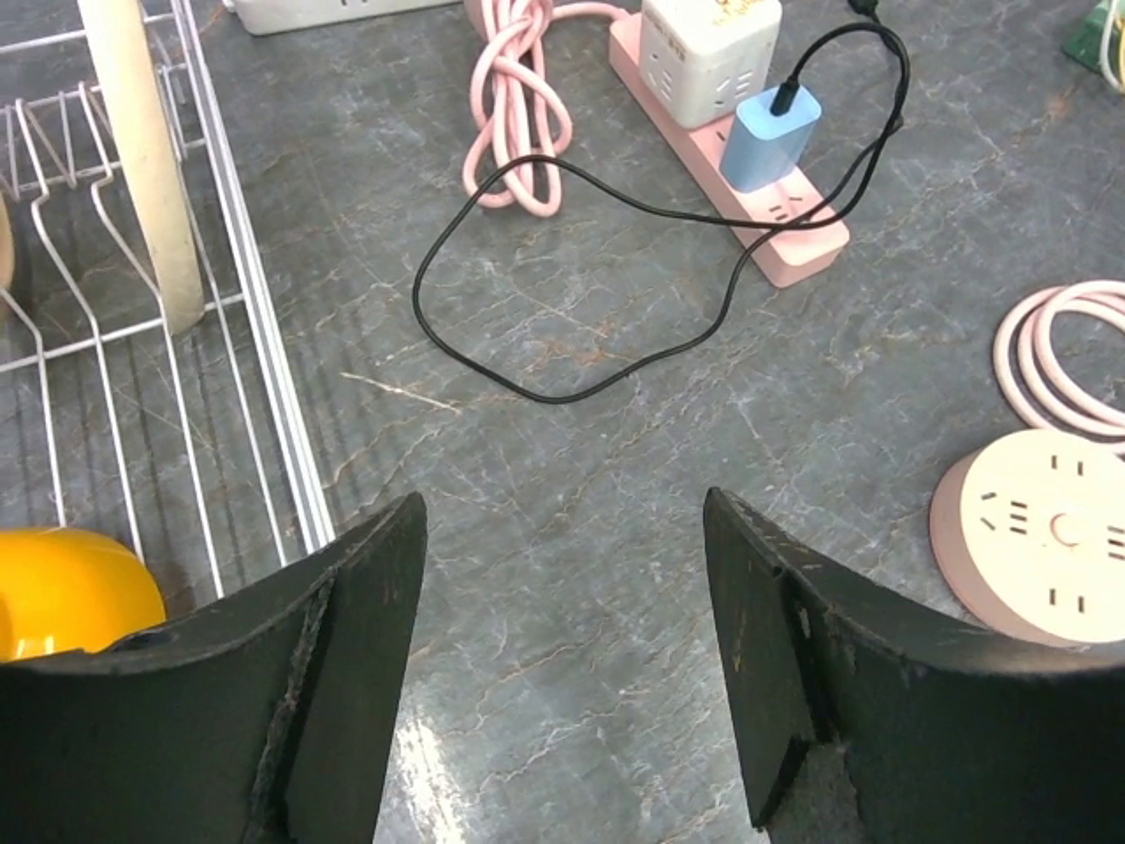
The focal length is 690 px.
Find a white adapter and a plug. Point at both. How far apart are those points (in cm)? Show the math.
White adapter: pixel (705, 48), depth ≈ 34.2 cm
Plug: pixel (767, 141), depth ≈ 34.5 cm
Difference in the image plane ≈ 5.5 cm
Depth difference = 34.5 − 34.2 = 0.3 cm
Straight-line distance = √(difference in the image plane² + depth difference²) = √(5.5² + 0.3²) = 5.5 cm
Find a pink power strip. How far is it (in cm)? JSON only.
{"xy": [795, 255], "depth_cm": 36.8}
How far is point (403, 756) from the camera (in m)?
0.300
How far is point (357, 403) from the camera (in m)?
0.360
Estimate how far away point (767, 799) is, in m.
0.102
